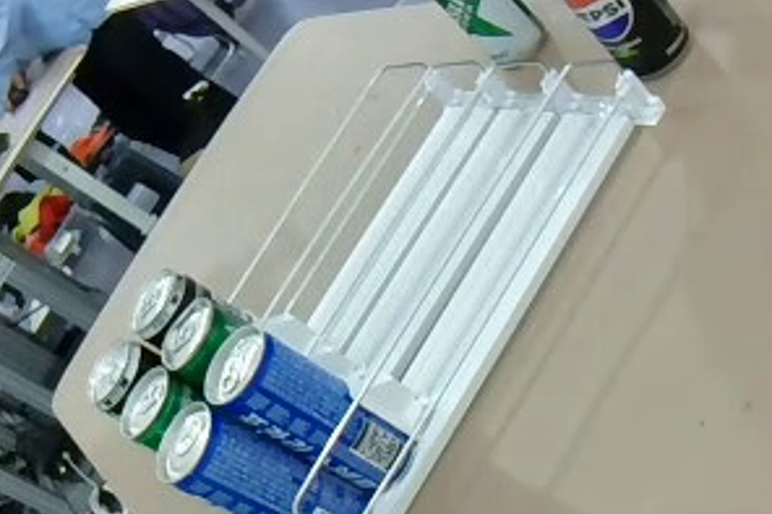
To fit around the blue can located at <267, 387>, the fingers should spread 5.1 cm.
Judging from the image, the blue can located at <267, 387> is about 13.1 cm long.
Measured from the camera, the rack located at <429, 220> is 72.6 cm away.
